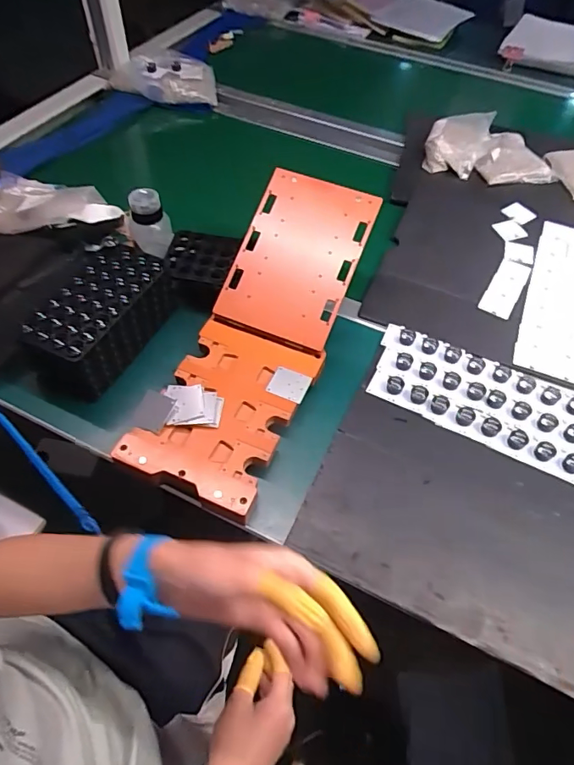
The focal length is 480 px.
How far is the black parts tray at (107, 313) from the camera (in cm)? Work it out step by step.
Edge pixels: (155, 258), (43, 380)
Actual size ≈ 22.0 cm
Size in pixels = √((155 - 43)² + (380 - 258)²) = 166 px
Depth = focal length · actual size / size in pixels = 480 · 22.0 / 166 = 63.6 cm
